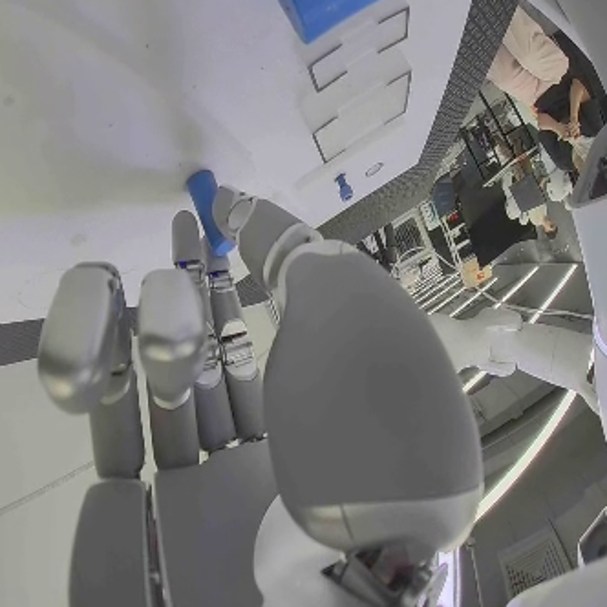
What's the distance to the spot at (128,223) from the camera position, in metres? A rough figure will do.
~0.14 metres
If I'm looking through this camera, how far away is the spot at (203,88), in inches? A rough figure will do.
~4 inches
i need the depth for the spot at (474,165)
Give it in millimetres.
~2096 millimetres
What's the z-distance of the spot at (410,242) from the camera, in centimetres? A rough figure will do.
~274 centimetres
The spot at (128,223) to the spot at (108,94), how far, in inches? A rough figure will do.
~3 inches
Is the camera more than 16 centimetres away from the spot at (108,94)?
No
